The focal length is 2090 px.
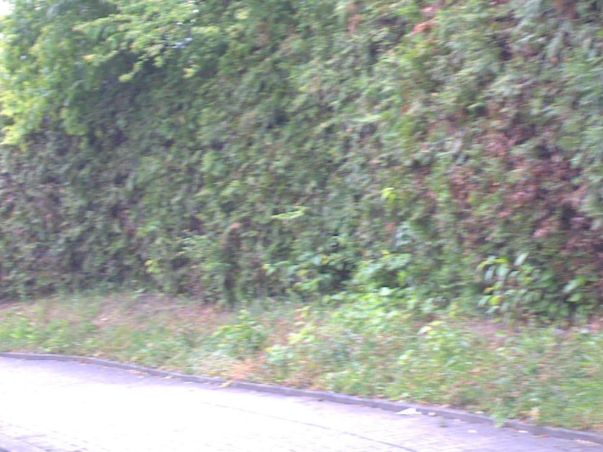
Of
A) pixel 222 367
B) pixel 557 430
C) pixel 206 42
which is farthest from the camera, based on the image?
pixel 206 42

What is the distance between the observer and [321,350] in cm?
1513

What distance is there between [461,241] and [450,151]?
0.71m

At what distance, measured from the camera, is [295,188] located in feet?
56.8

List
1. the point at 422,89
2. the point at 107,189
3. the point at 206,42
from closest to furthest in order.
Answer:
the point at 422,89 < the point at 206,42 < the point at 107,189

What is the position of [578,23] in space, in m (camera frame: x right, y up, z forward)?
(1.61, 1.17, 12.12)

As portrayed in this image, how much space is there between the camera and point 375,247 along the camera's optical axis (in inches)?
639

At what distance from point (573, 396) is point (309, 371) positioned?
4.00m

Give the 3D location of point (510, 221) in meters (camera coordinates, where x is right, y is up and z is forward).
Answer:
(1.31, 0.03, 13.04)

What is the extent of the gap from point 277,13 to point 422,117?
13.0ft

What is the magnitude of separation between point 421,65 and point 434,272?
155cm

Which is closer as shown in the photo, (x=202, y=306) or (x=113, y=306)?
(x=202, y=306)

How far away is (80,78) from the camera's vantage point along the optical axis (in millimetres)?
21408

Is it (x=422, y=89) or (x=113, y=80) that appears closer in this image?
(x=422, y=89)

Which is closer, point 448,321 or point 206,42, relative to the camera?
point 448,321

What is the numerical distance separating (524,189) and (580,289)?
28.7 inches

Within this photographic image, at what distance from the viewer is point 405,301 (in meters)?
15.0

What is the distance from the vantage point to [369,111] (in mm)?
15949

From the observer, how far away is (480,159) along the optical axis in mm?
13515

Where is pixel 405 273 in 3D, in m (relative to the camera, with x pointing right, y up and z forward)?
(0.76, -0.34, 15.20)

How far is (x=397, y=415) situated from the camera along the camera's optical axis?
13.3 m

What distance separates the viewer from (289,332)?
17.2m

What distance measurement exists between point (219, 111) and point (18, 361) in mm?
4521
